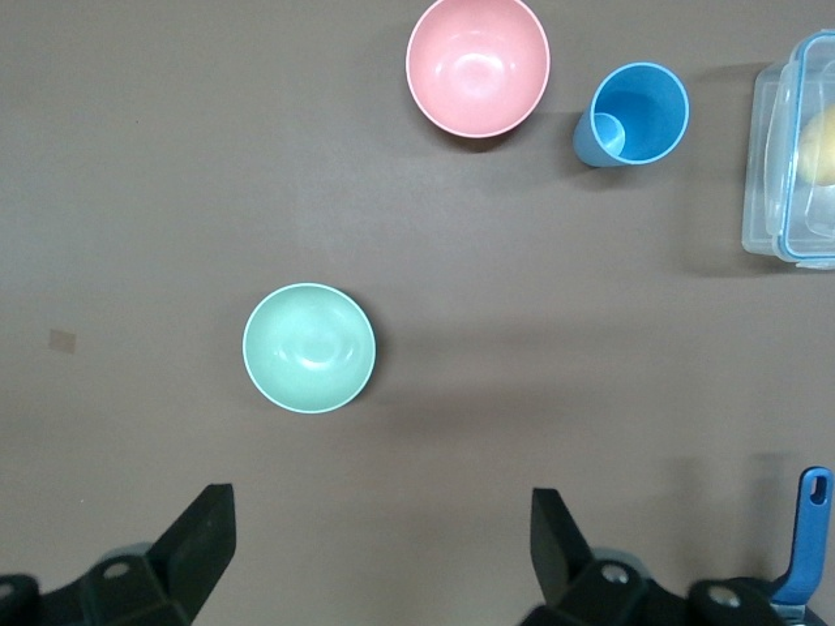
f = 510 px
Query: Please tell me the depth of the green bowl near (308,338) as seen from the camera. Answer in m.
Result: 0.564 meters
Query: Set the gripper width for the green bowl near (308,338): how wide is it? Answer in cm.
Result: 13.9 centimeters
